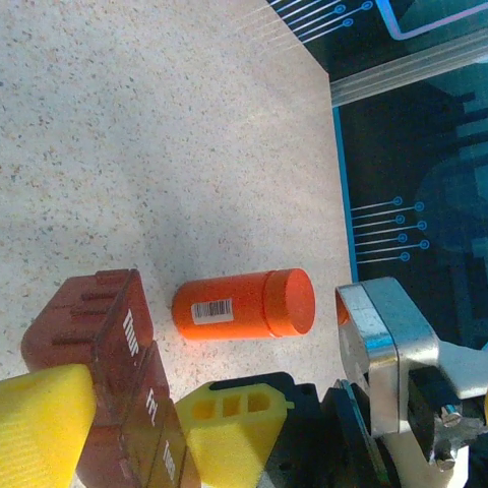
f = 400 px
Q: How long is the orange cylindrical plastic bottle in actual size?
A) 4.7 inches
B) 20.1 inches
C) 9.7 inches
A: A
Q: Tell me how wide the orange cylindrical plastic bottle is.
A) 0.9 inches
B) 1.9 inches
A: B
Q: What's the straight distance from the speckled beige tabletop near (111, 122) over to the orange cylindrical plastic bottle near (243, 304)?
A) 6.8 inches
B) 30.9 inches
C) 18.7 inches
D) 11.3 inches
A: A
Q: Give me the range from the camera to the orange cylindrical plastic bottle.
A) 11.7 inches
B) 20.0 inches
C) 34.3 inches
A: A
